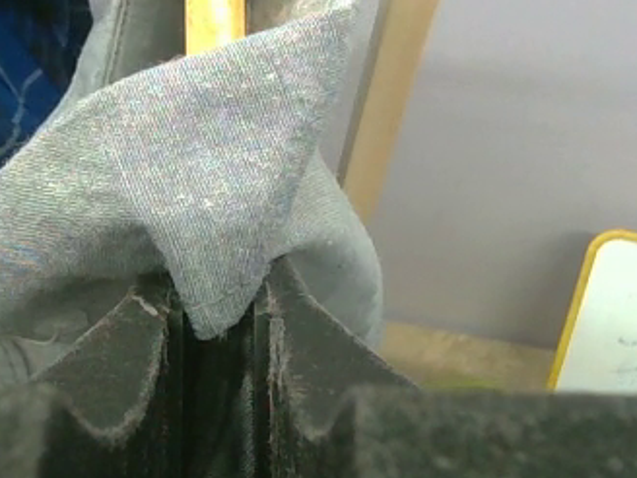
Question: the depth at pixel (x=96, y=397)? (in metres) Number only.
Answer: 0.074

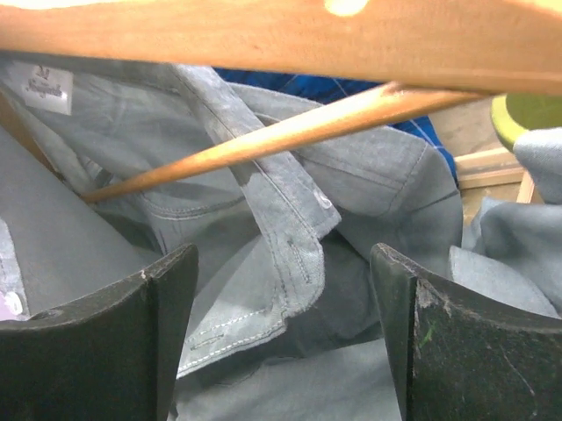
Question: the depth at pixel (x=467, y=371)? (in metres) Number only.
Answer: 0.069

